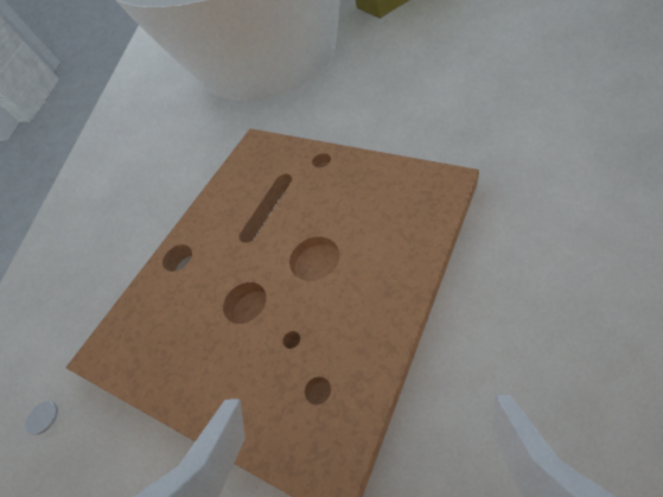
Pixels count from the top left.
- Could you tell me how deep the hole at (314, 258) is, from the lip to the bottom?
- 0.9 centimeters
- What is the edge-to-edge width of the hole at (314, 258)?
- 3.2 centimeters
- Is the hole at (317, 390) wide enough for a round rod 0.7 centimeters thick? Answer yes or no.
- yes
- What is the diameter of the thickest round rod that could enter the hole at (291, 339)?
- 1.0 centimeters
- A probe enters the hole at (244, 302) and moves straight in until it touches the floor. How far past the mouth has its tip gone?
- 1.3 centimeters
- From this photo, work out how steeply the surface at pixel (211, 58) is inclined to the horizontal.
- 73 degrees
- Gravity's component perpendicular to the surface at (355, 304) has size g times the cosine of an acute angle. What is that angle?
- 0 degrees
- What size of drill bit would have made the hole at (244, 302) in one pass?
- 2.7 centimeters
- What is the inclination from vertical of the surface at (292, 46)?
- 18 degrees
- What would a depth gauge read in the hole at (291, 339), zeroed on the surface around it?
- 1.3 centimeters
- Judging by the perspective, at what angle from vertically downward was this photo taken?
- 36 degrees
